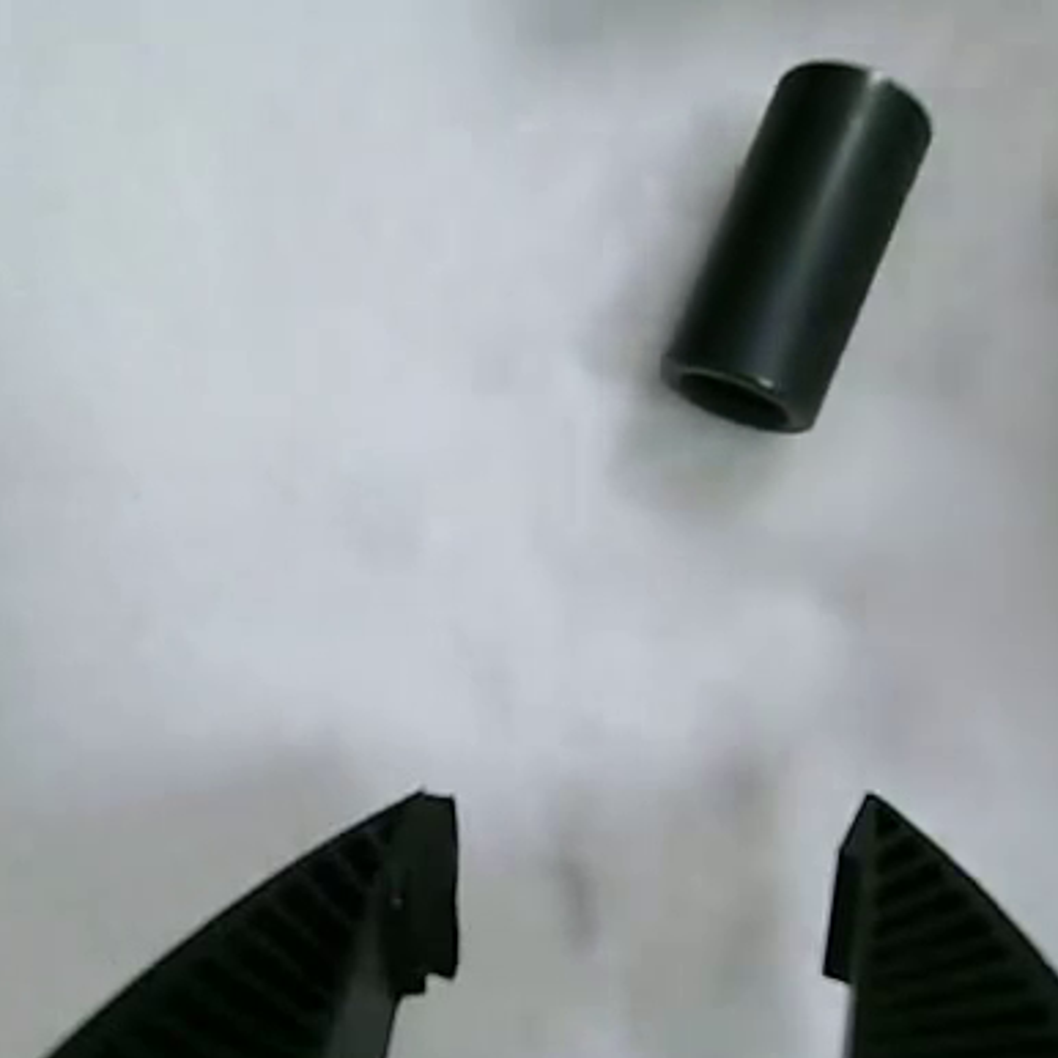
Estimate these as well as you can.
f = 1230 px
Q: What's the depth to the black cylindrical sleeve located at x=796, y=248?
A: Estimated at 127 mm.
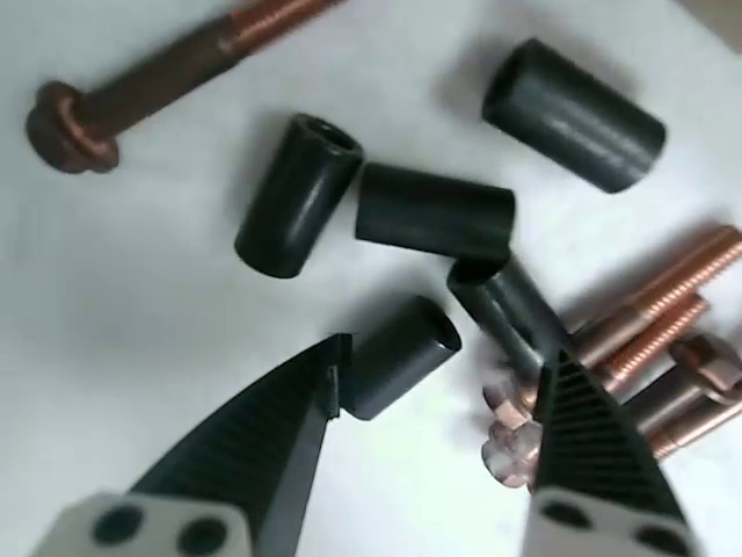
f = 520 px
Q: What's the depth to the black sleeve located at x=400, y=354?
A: Estimated at 132 mm.
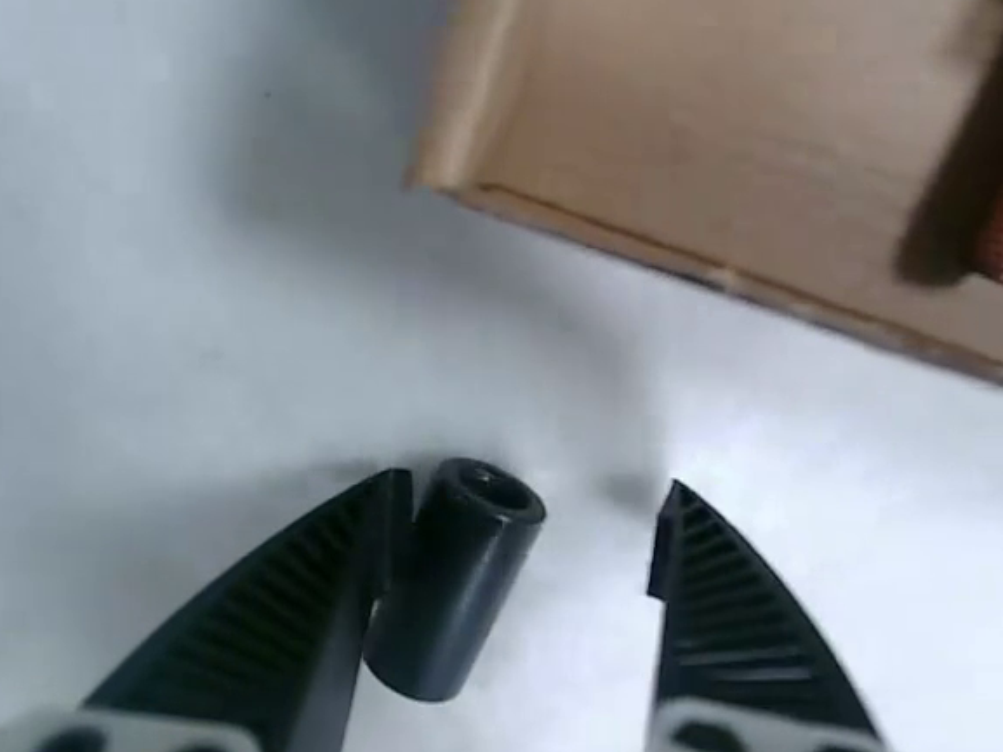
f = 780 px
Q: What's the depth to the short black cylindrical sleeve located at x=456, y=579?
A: Estimated at 121 mm.
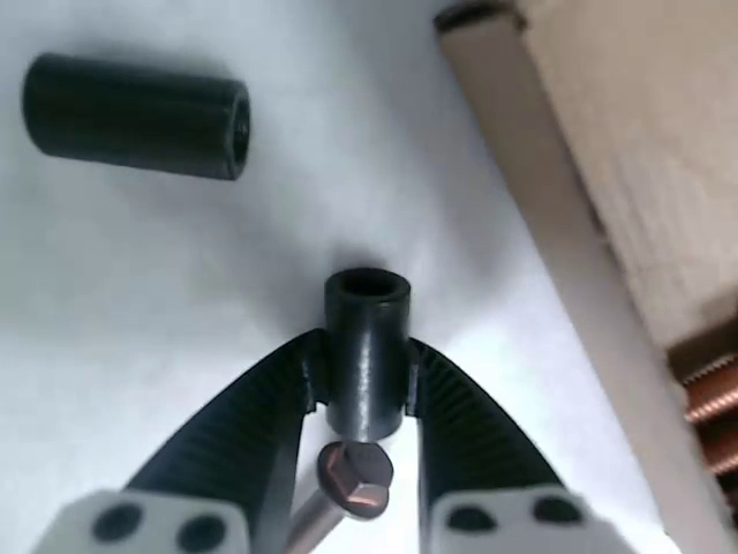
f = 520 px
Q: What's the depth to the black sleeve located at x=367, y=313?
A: Estimated at 102 mm.
